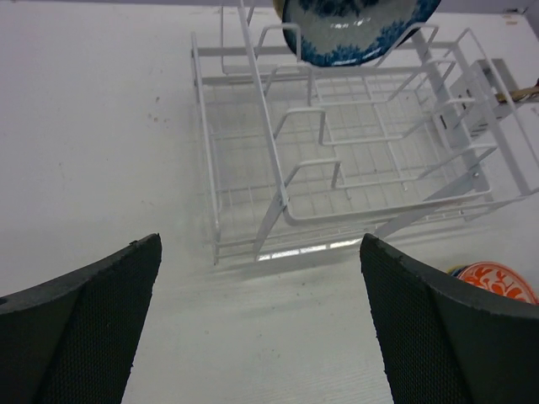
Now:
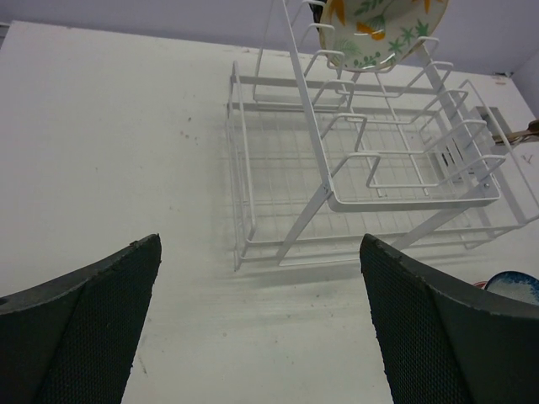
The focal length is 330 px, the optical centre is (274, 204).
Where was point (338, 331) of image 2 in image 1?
[325, 319]
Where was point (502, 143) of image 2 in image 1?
[505, 103]
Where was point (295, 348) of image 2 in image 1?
[280, 340]
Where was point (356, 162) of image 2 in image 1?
[344, 133]
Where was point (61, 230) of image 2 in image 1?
[27, 235]
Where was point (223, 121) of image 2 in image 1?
[195, 98]
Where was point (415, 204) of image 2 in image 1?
[387, 209]
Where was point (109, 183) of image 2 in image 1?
[74, 180]
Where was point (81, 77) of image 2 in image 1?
[33, 60]
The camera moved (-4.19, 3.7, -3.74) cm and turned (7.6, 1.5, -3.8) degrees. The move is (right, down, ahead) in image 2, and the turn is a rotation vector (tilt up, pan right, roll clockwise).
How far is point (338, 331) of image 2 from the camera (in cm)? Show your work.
Match in image 1: (325, 319)
Lens distortion: small
Without the rotation = (325, 319) rotated by (-7.6, -1.5, 3.8) degrees = (309, 373)
Disparity in y = 373 - 331 = 42 px
Pixels from centre = 373 - 204 = 169 px
Depth = (focal length × move down - pixels from centre × move ahead) / disparity = (330 × 3.7 - 169 × (-3.74)) / 42 = (1221 - (-632.06)) / 42 = 1853.06 / 42 = 44.1 cm
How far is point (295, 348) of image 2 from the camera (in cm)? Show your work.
Match in image 1: (280, 340)
Lens distortion: small
Without the rotation = (280, 340) rotated by (-7.6, -1.5, 3.8) degrees = (260, 394)
Disparity in y = 394 - 348 = 46 px
Pixels from centre = 394 - 204 = 190 px
Depth = (focal length × move down - pixels from centre × move ahead) / disparity = (330 × 3.7 - 190 × (-3.74)) / 46 = (1221 - (-710.6)) / 46 = 1931.6 / 46 = 42.0 cm
